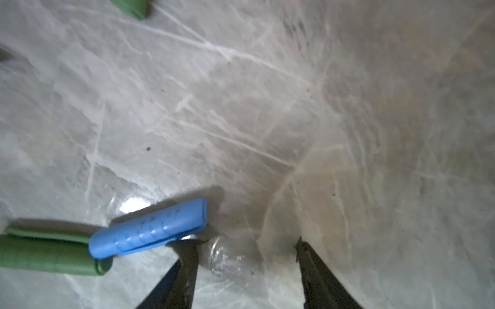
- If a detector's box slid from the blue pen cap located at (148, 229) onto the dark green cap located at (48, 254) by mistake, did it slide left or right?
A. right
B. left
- B
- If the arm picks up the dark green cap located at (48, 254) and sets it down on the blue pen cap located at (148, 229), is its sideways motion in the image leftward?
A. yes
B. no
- B
